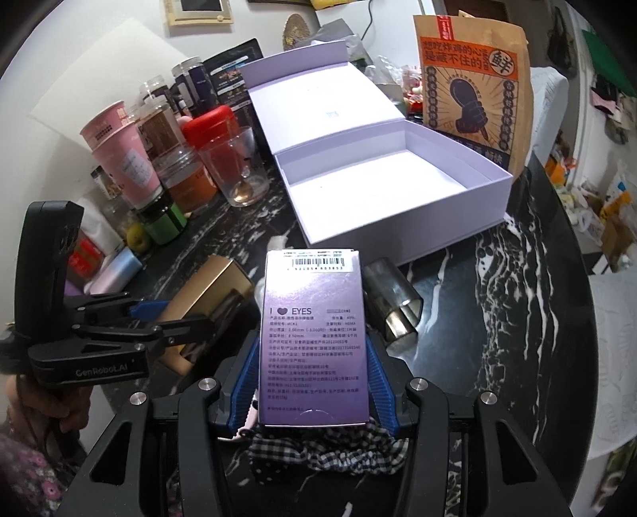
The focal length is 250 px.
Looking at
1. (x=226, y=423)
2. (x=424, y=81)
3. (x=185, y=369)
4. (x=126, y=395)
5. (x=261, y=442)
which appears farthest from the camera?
(x=424, y=81)

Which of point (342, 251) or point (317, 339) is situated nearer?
point (317, 339)

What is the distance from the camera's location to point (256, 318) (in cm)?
21.9

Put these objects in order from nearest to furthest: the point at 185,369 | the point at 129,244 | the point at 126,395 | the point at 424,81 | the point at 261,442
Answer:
the point at 261,442
the point at 185,369
the point at 126,395
the point at 424,81
the point at 129,244

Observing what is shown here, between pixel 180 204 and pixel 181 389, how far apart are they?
0.31m

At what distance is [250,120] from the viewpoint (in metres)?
0.43

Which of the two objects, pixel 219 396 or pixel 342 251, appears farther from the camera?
pixel 342 251

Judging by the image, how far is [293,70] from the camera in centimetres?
37.2

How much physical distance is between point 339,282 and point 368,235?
0.242 ft

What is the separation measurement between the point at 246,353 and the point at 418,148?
0.38 meters

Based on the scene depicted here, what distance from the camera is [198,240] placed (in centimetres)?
34.0

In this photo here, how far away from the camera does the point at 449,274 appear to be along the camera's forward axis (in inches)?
7.62

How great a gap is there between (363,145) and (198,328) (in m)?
0.34

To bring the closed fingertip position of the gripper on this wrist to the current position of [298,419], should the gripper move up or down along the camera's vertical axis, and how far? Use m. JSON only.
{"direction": "down", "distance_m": 0.028}

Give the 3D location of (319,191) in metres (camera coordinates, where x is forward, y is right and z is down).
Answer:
(0.325, 0.008, -0.110)

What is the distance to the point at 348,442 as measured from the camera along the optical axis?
0.379 feet

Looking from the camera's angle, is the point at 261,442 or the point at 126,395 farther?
the point at 126,395

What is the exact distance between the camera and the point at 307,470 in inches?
4.88

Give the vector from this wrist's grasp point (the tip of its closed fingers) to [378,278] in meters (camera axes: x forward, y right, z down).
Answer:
(0.029, 0.042, -0.032)

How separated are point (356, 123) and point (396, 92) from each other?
149mm

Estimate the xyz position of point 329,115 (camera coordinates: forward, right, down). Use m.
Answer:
(0.332, 0.025, -0.247)

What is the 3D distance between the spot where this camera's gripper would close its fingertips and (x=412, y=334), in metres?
0.09

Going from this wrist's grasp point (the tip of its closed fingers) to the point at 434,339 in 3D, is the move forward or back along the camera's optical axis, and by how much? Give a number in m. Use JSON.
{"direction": "forward", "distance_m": 0.033}

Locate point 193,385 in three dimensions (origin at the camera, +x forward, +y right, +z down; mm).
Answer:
(73, -43, 41)

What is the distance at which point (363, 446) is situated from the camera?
0.11m

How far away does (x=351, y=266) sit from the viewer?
0.416ft

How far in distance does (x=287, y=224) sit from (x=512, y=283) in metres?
0.26
